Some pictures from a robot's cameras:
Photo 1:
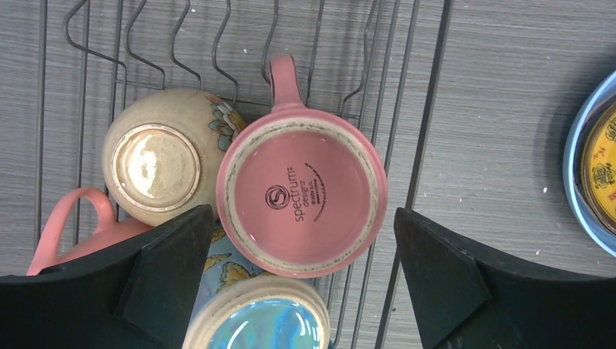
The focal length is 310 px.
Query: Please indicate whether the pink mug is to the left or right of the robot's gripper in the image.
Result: Left
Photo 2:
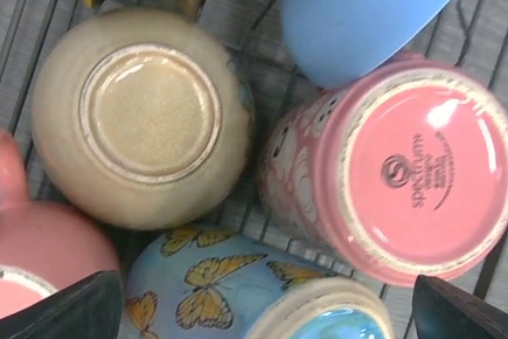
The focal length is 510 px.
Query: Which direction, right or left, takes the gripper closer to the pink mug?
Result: Right
